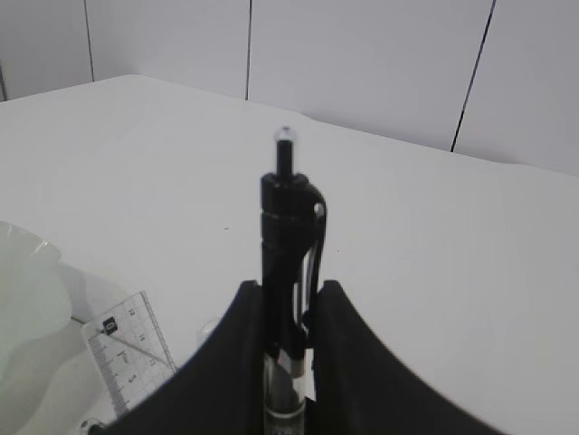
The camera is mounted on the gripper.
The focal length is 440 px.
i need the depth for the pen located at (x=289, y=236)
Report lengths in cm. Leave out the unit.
10.5
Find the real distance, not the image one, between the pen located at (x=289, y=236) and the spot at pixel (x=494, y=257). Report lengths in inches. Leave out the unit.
16.3
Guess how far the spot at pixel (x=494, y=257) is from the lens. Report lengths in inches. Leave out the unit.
18.1
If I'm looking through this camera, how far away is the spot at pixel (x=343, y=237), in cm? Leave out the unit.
46.7
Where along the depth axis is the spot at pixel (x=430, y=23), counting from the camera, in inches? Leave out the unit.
26.7
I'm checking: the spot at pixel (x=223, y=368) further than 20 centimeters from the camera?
nope
